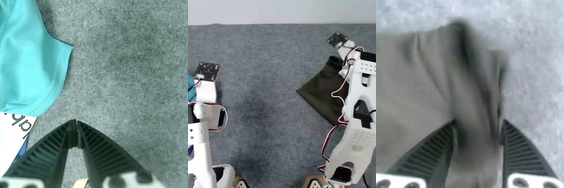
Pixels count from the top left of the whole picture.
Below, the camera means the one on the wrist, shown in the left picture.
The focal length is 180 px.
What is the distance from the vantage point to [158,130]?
0.242m

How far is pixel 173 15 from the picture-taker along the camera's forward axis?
225 mm

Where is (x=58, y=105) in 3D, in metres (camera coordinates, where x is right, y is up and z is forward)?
(-0.048, -0.016, 0.238)

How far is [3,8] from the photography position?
16.8 centimetres

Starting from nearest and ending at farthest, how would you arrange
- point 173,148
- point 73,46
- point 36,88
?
point 36,88 → point 73,46 → point 173,148

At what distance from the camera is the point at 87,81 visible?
0.234 m

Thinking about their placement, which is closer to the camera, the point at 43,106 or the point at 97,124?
the point at 43,106

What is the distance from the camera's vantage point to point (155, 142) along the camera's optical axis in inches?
9.62

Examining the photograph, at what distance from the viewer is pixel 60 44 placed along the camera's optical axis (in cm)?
22.0

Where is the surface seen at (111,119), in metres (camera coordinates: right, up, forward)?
(0.024, -0.034, 0.240)

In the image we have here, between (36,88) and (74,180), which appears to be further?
(74,180)

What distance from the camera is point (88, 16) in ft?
0.736

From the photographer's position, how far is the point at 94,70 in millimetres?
232

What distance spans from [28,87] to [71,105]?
65 millimetres

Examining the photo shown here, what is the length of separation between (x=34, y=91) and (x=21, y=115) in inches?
1.47

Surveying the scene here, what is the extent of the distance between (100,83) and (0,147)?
146 millimetres

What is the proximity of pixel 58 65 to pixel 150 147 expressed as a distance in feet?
0.541
